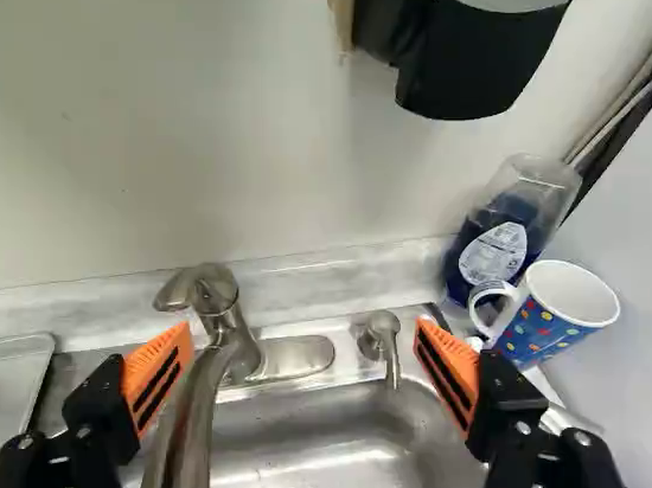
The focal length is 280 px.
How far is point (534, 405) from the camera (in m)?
0.10
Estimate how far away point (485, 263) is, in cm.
35.5
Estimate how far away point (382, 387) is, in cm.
39.2
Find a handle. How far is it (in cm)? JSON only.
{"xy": [491, 288], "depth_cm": 32.2}
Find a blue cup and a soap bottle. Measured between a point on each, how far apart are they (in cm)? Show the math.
Blue cup: at (558, 303), depth ≈ 29.6 cm
Soap bottle: at (524, 203), depth ≈ 29.4 cm
Offset in the image plane ≈ 11.3 cm
Depth offset = 29.6 − 29.4 = 0.2 cm
Straight-line distance = √(offset in the image plane² + depth offset²) = √(11.3² + 0.2²) = 11.3 cm
